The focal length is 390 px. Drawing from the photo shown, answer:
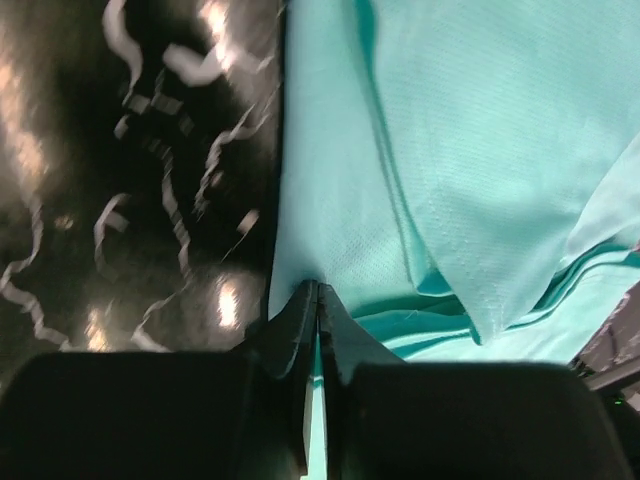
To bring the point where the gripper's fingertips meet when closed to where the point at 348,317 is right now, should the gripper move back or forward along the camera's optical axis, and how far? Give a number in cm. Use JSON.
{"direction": "back", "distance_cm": 4.2}

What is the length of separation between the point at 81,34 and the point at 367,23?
0.07 metres

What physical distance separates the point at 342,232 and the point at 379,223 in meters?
0.01

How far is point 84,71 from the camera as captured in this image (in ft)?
0.28

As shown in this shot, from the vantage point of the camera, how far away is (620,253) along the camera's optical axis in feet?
0.73

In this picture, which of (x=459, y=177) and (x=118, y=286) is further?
(x=459, y=177)

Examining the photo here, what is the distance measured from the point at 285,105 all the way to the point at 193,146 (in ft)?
0.09

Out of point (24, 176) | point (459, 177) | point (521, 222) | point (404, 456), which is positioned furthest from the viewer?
point (521, 222)

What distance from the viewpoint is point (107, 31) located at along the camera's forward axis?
82 mm

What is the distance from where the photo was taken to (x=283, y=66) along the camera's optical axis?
0.329ft

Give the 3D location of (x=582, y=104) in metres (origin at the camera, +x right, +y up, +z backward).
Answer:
(0.099, 0.053, -0.146)

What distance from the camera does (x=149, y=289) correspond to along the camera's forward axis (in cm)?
12.4

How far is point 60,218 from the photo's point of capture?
10.0 centimetres

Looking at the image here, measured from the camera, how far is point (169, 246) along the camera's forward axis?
0.12 m

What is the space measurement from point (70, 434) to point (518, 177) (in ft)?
0.53

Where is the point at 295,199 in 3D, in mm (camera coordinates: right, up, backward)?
(-8, 14, -124)

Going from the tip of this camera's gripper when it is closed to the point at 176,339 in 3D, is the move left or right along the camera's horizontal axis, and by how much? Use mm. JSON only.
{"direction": "left", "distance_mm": 51}

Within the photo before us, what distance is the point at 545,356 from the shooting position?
259 mm

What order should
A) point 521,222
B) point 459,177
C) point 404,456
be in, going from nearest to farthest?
1. point 404,456
2. point 459,177
3. point 521,222

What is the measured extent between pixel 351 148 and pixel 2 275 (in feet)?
0.34

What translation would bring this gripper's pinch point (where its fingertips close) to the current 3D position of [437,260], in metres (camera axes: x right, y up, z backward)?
(0.049, 0.013, -0.007)

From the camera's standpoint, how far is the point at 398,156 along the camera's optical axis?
0.13 m

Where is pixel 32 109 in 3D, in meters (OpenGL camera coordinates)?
(-0.063, 0.029, -0.084)

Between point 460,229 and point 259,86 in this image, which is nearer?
point 259,86

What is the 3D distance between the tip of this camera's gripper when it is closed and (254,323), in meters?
0.03

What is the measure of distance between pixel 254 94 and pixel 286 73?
10 mm

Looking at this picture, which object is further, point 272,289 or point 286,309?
point 272,289
